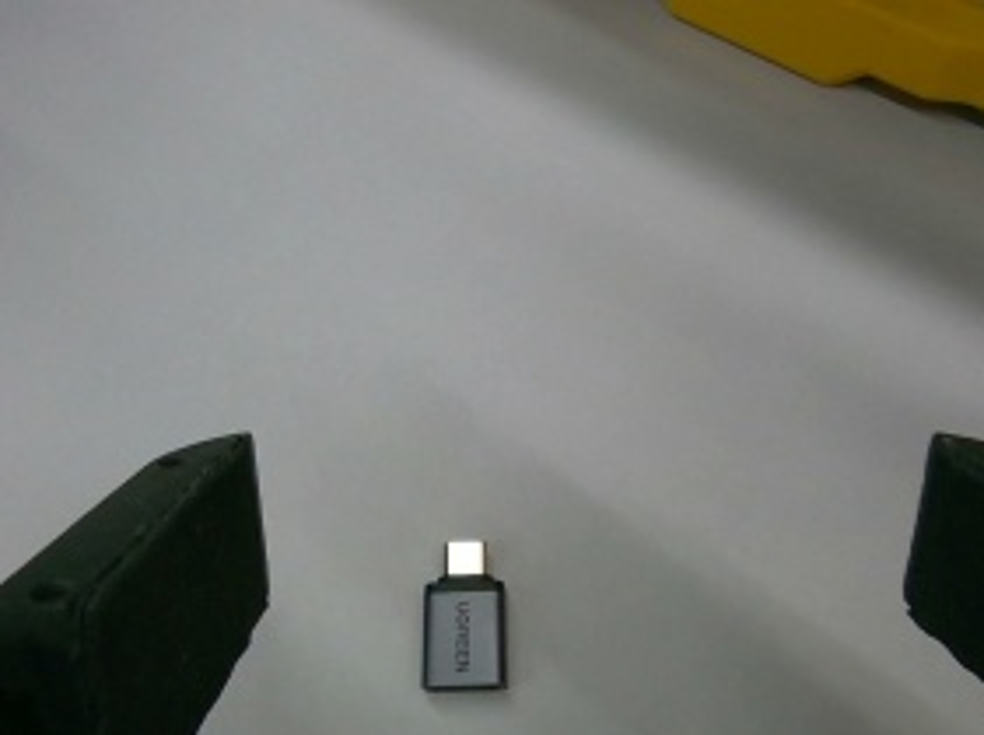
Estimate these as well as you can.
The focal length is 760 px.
I'd like to know the width of the small dark USB adapter. (Unit: mm) No need to be exact.
13 millimetres
Measure the yellow organizer at x=964, y=54 to the small dark USB adapter at x=463, y=666, straight line.
[A] 167 millimetres [B] 237 millimetres
[A] 167 millimetres
Let me know the length of the small dark USB adapter.
[A] 14 millimetres [B] 25 millimetres
[B] 25 millimetres
Which of these is closer to the viewer: the yellow organizer or the small dark USB adapter?
[A] the yellow organizer [B] the small dark USB adapter
[B] the small dark USB adapter
